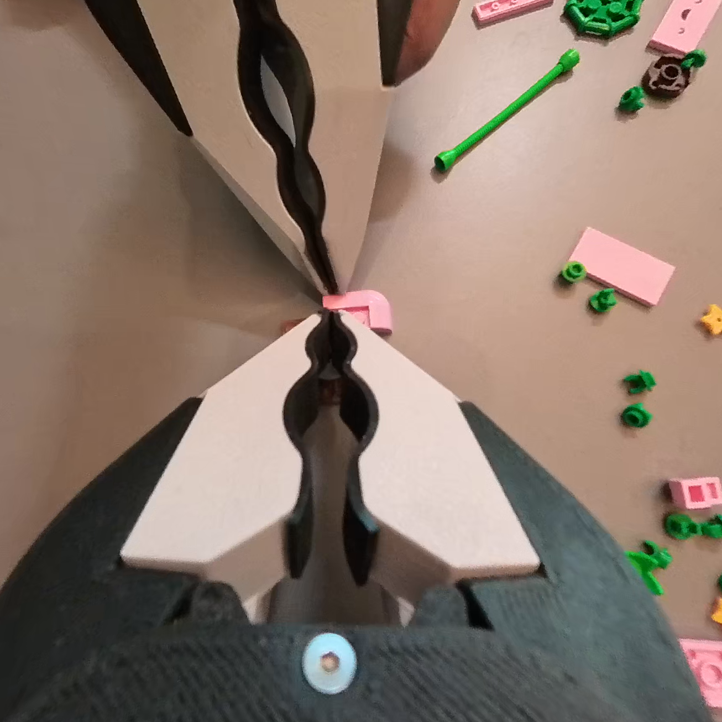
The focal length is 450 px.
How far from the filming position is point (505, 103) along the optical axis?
180 mm

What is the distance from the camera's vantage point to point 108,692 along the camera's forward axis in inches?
1.81

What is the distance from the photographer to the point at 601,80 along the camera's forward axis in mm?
180

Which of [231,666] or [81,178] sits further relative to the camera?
[81,178]

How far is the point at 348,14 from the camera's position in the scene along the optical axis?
107 mm

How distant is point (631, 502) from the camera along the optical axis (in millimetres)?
151

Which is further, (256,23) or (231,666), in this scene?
(256,23)

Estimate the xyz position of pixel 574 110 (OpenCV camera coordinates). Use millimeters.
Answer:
(82, -98, 178)

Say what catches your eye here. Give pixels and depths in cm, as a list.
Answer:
- green rod (507, 112): 17.5 cm
- pink brick (366, 306): 16.2 cm

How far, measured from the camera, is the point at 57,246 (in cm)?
17.3

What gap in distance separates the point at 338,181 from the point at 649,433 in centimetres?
13.0

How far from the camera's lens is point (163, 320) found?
0.167 m

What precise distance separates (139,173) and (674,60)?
0.214 meters

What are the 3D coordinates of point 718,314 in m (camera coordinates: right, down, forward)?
(0.120, -0.016, 0.159)

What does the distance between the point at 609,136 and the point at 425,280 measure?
0.090 metres

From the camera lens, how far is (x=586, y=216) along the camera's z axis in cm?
17.0

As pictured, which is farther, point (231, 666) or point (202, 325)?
point (202, 325)

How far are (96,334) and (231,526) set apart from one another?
0.134 meters
